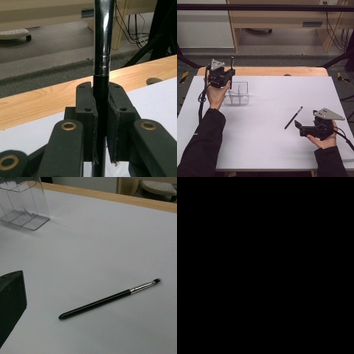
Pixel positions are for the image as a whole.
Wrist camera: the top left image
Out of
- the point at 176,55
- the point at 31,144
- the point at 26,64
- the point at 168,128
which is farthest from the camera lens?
the point at 26,64

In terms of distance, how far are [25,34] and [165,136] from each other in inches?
69.93

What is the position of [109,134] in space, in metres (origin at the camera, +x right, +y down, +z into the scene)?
(0.010, 0.023, 0.093)

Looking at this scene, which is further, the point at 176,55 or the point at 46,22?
the point at 46,22

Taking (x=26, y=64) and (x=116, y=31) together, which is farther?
(x=116, y=31)

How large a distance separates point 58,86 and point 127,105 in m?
0.333

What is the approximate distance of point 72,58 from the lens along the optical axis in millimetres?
1562

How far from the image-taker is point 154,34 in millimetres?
1458

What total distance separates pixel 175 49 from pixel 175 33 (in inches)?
4.76

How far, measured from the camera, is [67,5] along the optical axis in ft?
4.181

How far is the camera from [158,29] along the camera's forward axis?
55.11 inches

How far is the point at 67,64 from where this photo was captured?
4.894 ft

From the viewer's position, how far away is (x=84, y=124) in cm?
8.0

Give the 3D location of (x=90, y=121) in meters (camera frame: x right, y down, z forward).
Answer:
(0.001, 0.014, 0.079)

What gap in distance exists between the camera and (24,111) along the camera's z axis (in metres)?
0.346

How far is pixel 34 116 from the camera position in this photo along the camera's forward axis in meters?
0.339

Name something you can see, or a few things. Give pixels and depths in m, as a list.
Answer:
- thin black brush (102,65): 0.090 m

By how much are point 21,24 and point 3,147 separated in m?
1.131
